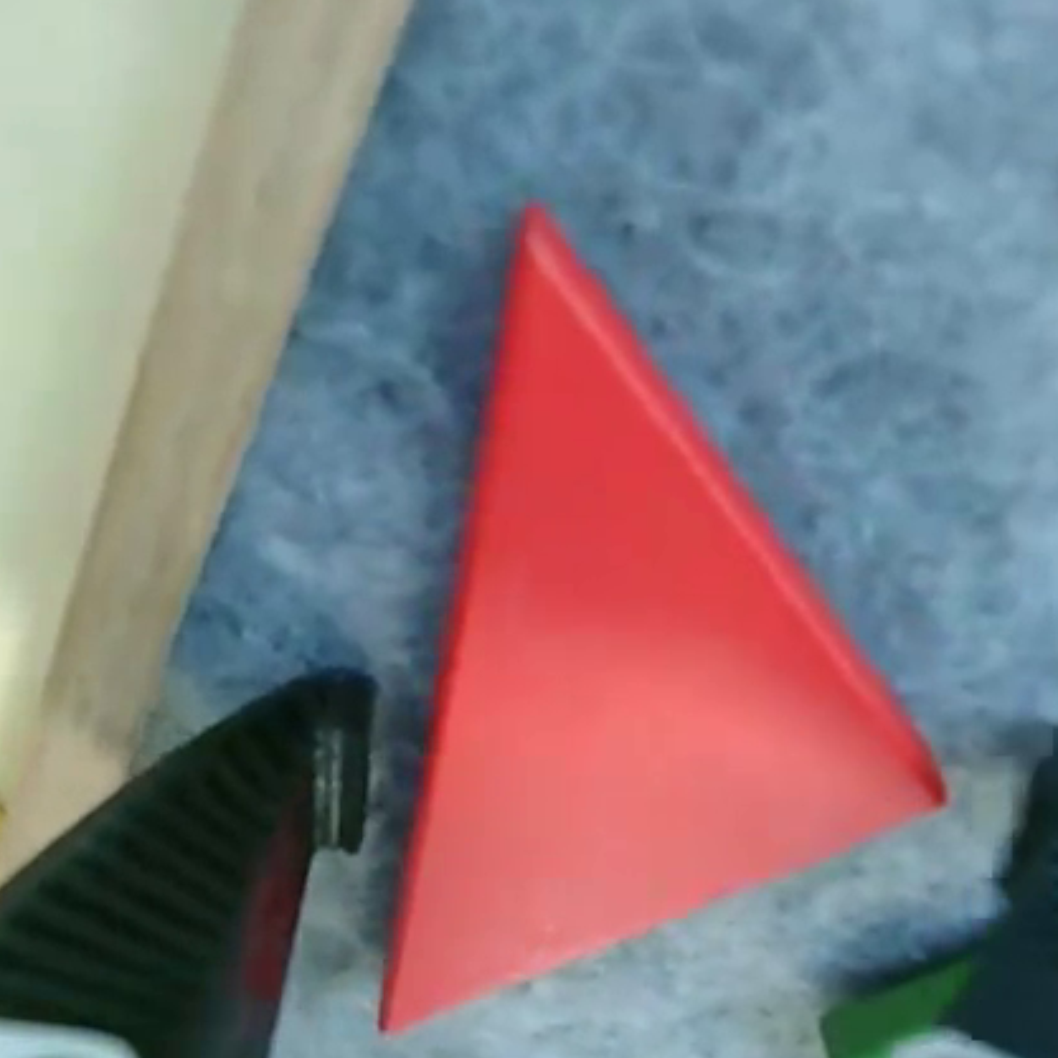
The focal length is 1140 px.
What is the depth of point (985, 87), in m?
0.081
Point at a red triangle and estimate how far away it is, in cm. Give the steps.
Location: (666, 731)
Edges: (455, 618), (892, 696)
Size in the image = sqrt((892 - 455)^2 + (696 - 618)^2) = 444 px
True size ≈ 4.0 cm
Depth = focal length * true size / size in the image = 1140 * 4.0 / 444 = 10.3 cm
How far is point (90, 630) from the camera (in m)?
0.101
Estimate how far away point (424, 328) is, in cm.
9.3
